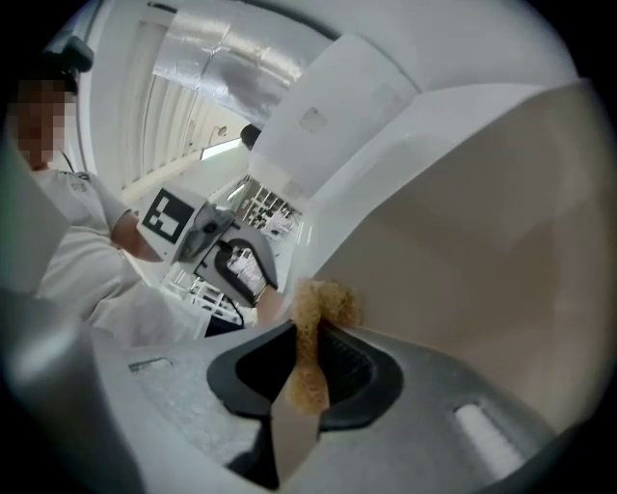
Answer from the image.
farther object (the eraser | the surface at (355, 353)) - not in this picture
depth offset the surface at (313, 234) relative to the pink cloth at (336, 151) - not in this picture
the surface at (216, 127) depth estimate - 202.4 centimeters
